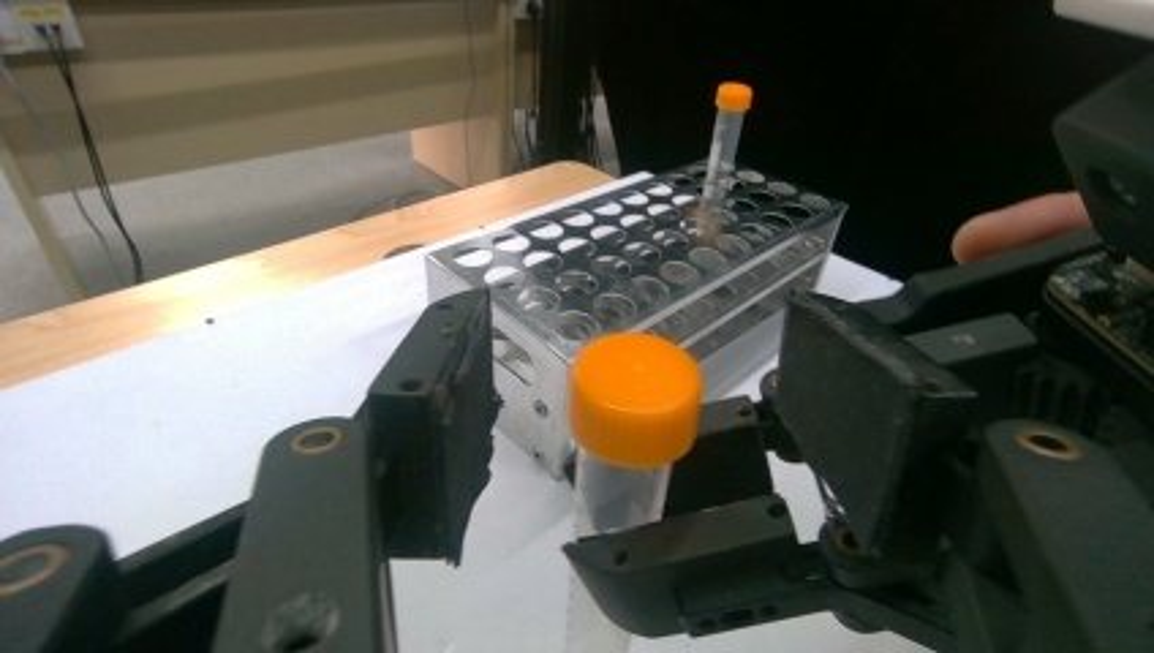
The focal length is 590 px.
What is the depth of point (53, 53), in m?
1.075
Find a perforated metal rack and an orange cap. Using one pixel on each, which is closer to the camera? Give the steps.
Perforated metal rack: pixel (635, 262), depth ≈ 29.1 cm
Orange cap: pixel (635, 374), depth ≈ 9.3 cm
Depths: 9.3 < 29.1
Closer to the camera: orange cap
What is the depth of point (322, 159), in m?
2.309
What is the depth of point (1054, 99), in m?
0.796
